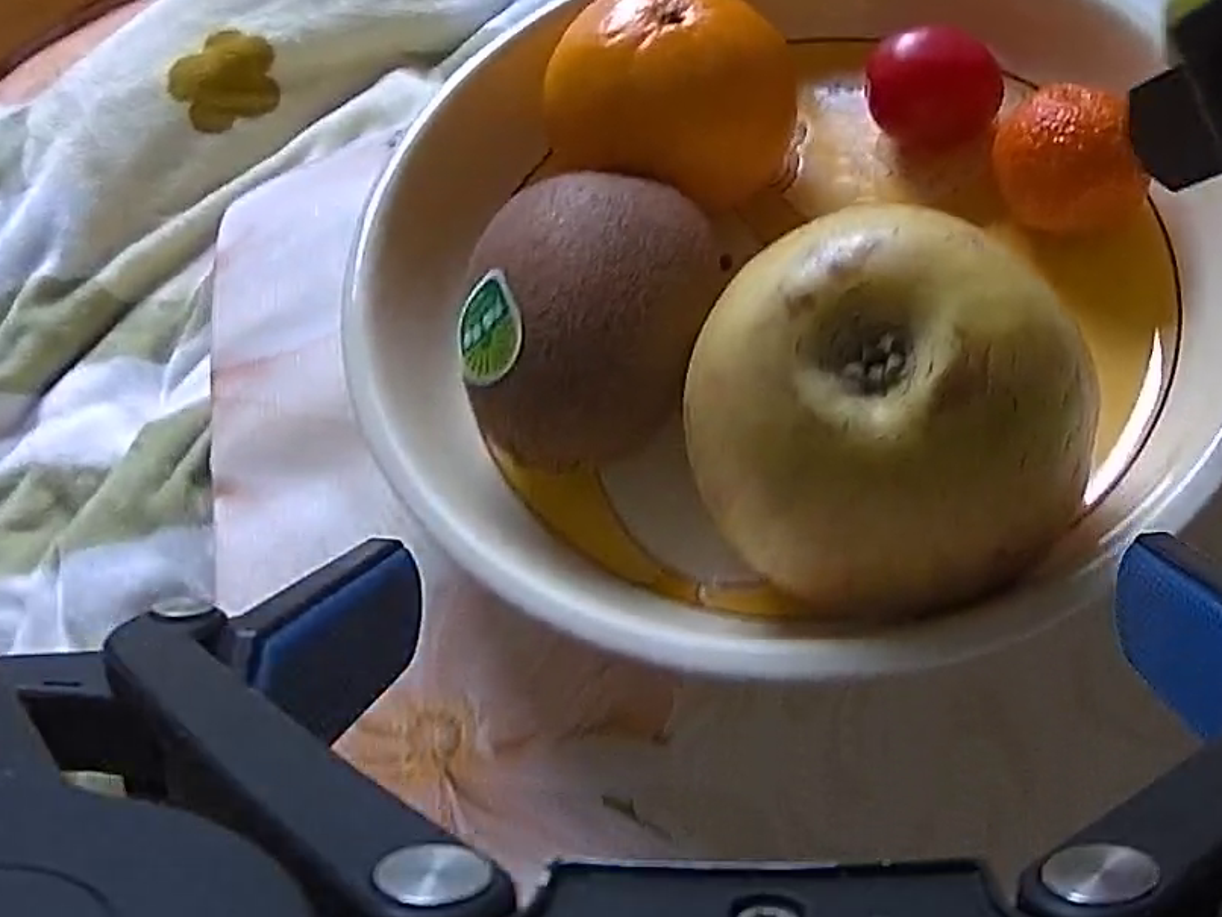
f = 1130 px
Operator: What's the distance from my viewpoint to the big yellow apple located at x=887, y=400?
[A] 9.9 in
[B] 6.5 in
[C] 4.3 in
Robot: B
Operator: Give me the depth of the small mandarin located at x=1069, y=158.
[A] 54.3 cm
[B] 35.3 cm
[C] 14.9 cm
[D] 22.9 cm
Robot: D
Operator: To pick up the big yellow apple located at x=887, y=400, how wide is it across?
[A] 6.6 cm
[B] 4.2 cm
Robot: A
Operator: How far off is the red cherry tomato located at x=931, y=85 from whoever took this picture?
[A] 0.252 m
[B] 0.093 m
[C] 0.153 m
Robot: A
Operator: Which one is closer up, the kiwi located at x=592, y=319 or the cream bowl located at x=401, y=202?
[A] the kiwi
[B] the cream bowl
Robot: A
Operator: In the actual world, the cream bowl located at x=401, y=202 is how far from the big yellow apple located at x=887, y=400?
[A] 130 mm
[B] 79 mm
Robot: A
